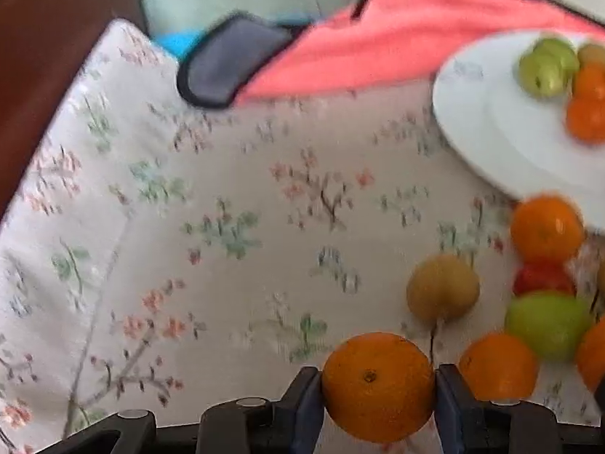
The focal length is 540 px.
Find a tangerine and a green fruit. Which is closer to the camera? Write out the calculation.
Tangerine: at (375, 380), depth ≈ 13.8 cm
Green fruit: at (549, 321), depth ≈ 19.5 cm
Compare the depths: 13.8 < 19.5
Closer to the camera: tangerine
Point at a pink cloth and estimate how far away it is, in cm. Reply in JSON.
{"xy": [416, 19], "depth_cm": 33.8}
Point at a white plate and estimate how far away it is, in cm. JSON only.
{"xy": [513, 137], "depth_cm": 29.5}
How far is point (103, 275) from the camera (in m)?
0.237
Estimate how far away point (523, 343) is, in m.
0.188
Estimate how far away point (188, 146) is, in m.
0.305
